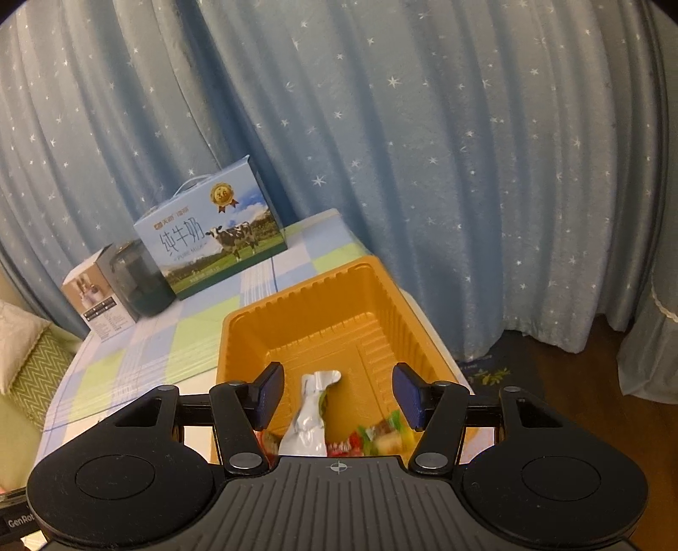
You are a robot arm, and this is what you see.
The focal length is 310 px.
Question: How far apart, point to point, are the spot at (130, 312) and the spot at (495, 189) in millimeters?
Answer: 1007 mm

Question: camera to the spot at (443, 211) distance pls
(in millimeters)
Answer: 773 mm

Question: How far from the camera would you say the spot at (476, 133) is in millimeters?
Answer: 681 mm

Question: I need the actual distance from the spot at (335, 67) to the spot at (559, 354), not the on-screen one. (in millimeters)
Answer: 1206 mm

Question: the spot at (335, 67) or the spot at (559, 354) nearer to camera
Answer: The spot at (335, 67)

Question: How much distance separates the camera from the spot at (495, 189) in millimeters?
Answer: 787 mm

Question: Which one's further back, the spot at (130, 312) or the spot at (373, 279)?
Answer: The spot at (130, 312)

